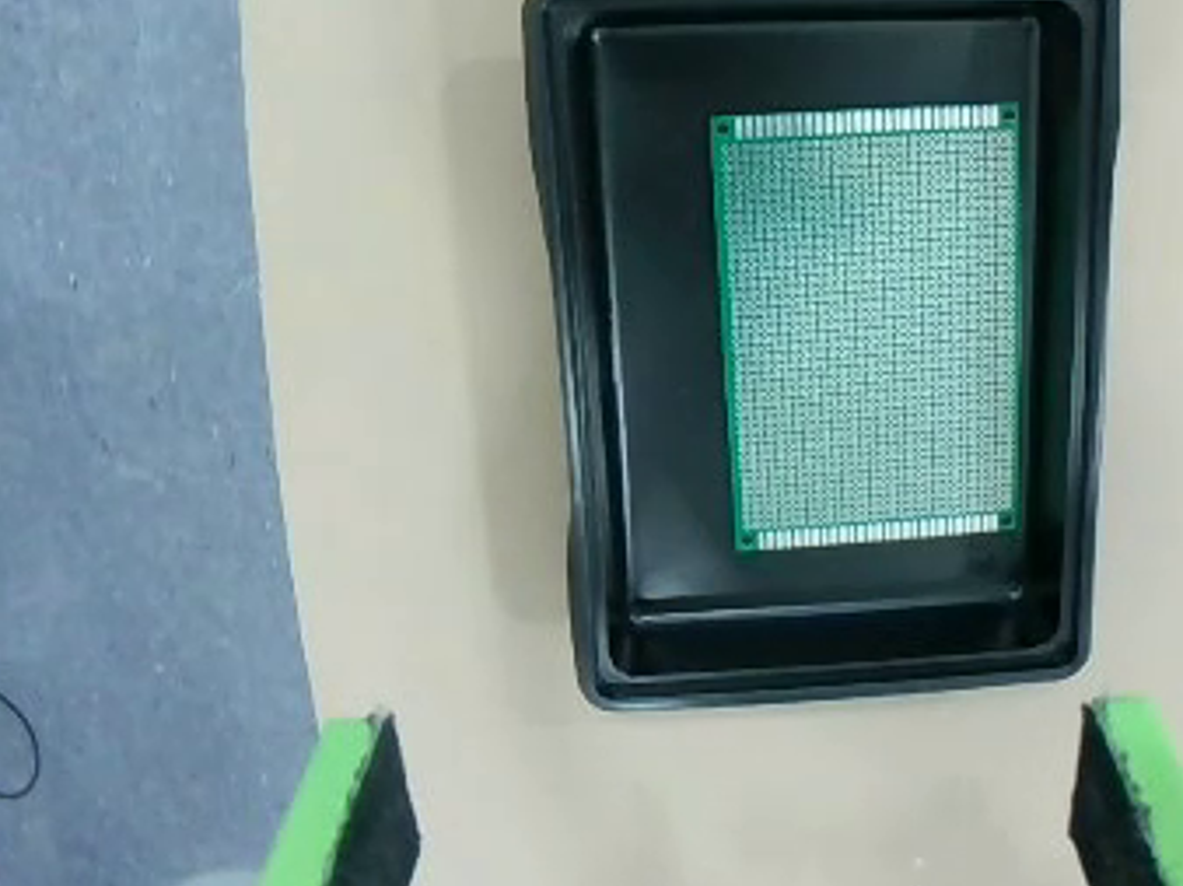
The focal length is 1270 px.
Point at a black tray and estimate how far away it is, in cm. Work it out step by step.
Location: (638, 54)
Edge pixels: (562, 340), (1100, 318)
Span in the image = √((1100 − 562)² + (340 − 318)²) = 538 px
Actual span ≈ 13.0 cm
Depth = focal length × actual span / span in the image = 1270 × 13.0 / 538 = 30.7 cm
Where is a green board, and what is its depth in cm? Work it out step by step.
Location: (869, 222)
Edge pixels: (864, 108), (884, 542)
Span in the image = √((884 − 864)² + (542 − 108)²) = 434 px
Actual span ≈ 11.9 cm
Depth = focal length × actual span / span in the image = 1270 × 11.9 / 434 = 34.8 cm
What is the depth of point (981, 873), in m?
0.39
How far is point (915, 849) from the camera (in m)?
0.38
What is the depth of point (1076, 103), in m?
0.29
